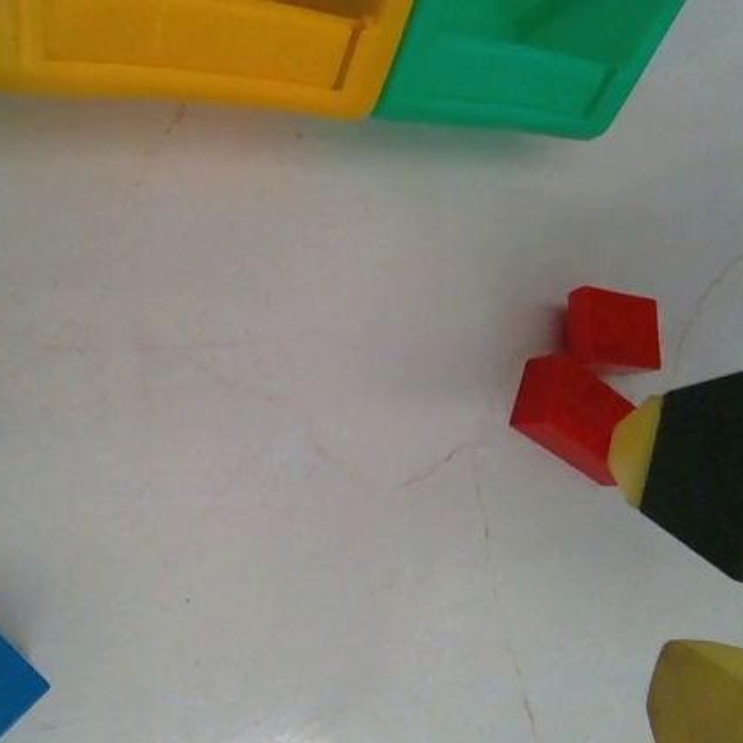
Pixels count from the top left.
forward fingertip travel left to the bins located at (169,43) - 13.6 centimeters.
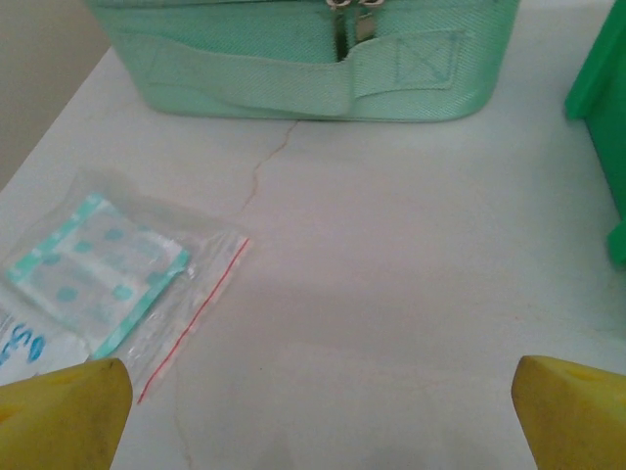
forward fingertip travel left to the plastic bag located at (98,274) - 10.4 centimeters.
